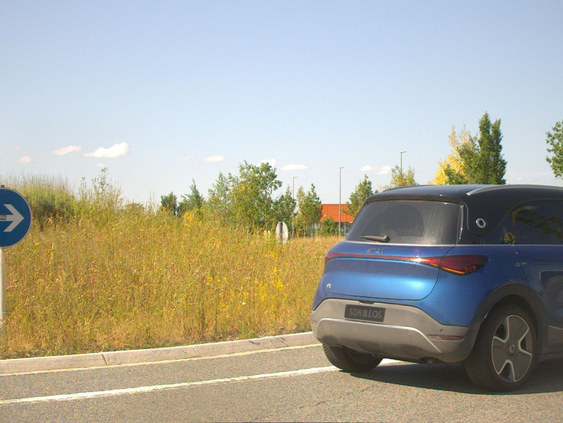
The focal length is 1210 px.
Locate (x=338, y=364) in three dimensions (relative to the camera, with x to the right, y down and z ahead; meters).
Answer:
(0.48, 1.29, 10.28)

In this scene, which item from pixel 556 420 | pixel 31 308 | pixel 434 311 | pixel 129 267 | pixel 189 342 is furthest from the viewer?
pixel 129 267

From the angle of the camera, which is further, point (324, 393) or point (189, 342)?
point (189, 342)

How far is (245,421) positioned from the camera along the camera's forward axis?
8219mm

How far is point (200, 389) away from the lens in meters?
9.69

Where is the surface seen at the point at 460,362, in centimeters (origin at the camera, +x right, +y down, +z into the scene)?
(132, 110, 890)

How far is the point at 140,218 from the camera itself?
19.5 metres

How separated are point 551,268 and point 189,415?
3180 mm

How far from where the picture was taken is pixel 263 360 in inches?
447

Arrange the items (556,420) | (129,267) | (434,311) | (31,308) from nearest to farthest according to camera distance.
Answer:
(556,420) → (434,311) → (31,308) → (129,267)

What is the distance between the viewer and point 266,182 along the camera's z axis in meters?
75.2

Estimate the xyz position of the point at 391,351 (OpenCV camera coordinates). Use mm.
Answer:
(820, 1032, 8965)

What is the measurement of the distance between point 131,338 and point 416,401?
147 inches

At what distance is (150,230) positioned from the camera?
65.2 feet

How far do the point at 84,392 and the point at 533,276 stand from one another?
365 centimetres

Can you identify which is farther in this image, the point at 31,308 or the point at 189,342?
the point at 31,308

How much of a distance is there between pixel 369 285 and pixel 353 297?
0.57 feet

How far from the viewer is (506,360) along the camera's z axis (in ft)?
29.9

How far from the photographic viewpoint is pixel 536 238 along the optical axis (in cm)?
1009

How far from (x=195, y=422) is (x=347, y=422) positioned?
1.04m

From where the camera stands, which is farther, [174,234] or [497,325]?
[174,234]

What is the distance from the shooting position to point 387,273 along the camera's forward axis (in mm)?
9081

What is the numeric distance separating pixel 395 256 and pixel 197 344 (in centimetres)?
346
